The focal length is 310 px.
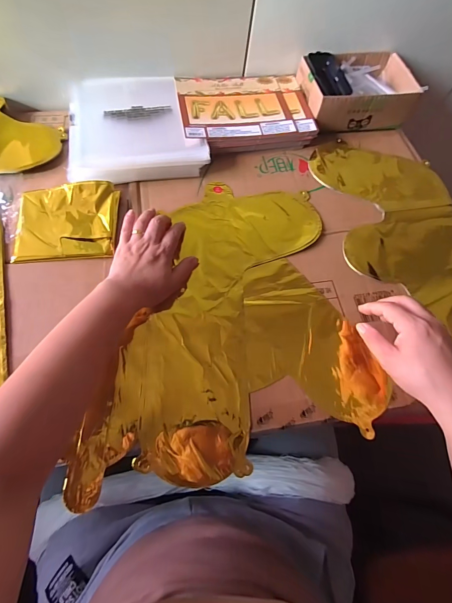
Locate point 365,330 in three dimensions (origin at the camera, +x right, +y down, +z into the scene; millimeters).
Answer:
(165, 32, 394)

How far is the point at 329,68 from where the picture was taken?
0.557 meters

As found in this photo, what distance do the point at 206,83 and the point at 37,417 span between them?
1.964 ft

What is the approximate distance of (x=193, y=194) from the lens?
1.633ft

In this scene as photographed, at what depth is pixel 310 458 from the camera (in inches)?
22.98

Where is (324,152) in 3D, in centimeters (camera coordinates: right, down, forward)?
(17.3, -26.6, 54.7)

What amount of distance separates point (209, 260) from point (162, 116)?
0.287 m

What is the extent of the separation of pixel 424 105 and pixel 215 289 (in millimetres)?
732

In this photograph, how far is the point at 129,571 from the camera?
38.9 cm

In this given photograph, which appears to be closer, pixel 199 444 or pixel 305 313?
pixel 199 444

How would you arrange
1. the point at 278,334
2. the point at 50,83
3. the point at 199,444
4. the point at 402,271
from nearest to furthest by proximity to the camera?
the point at 199,444 → the point at 278,334 → the point at 402,271 → the point at 50,83

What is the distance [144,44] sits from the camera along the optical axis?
0.534m

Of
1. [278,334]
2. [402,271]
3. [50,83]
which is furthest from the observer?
[50,83]

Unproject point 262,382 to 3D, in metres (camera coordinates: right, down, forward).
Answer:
(0.042, 0.096, 0.400)

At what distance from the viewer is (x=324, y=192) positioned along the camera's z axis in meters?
0.516

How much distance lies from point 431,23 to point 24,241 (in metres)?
0.865

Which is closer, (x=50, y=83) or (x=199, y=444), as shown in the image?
(x=199, y=444)

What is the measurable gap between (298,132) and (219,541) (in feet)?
1.993

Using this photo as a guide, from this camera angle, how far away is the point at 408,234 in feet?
1.626

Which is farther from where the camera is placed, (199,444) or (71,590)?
(71,590)

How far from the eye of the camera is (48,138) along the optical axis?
50.0 centimetres

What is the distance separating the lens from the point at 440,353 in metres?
0.337

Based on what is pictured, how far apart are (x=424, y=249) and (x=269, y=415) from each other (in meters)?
0.337
